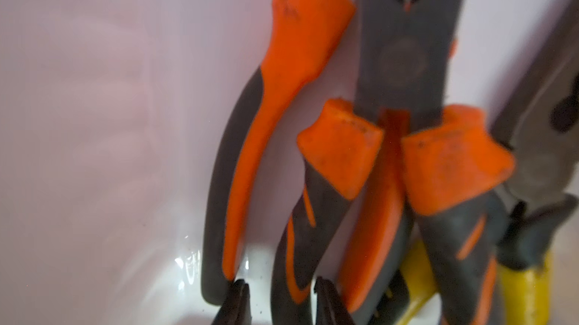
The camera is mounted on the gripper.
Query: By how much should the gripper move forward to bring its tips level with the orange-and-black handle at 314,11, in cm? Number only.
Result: 0.5
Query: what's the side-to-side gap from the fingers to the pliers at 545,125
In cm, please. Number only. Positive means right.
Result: 7.1
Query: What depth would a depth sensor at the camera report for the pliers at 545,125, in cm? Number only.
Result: 7.0
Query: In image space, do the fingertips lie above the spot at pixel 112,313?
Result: yes
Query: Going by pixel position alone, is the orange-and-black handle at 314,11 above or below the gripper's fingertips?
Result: above
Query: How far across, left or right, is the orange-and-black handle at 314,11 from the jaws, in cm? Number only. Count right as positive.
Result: 0.6
